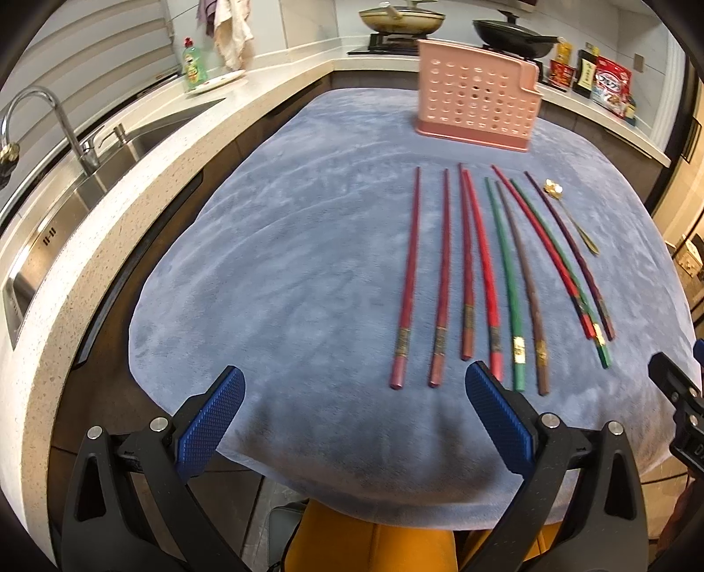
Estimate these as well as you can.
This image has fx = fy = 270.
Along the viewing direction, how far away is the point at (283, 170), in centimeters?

29.5 centimetres.

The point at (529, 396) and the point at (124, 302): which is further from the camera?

The point at (124, 302).

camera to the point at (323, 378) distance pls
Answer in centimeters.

16.2 centimetres.

